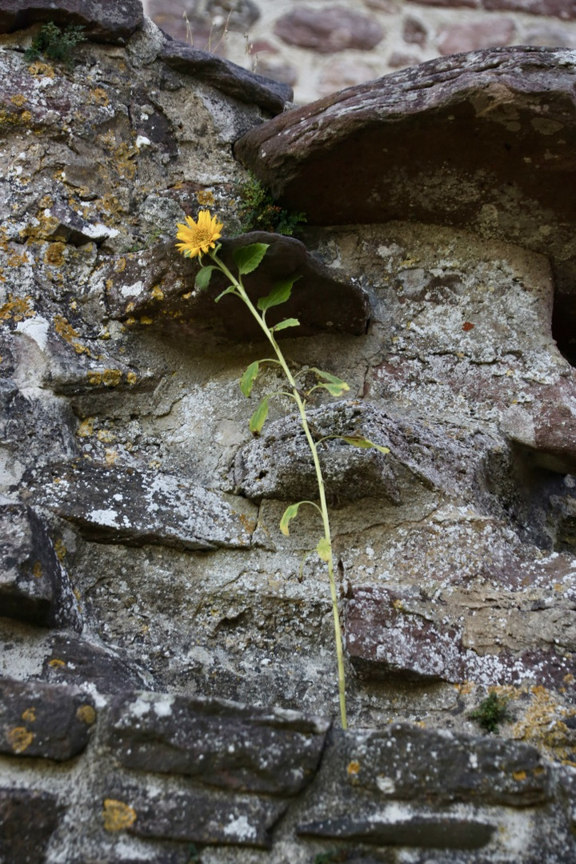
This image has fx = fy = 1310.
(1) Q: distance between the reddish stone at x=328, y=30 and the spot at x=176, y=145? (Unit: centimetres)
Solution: 64.5 centimetres.
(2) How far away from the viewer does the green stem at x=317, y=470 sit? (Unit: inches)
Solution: 62.8 inches.
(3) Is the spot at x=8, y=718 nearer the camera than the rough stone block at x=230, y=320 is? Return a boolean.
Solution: True
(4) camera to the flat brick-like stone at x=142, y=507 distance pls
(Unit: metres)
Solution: 1.727 metres.
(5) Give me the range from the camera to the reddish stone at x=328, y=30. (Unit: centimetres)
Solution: 258.8 centimetres.
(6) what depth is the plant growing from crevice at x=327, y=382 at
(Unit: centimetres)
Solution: 188.3 centimetres.
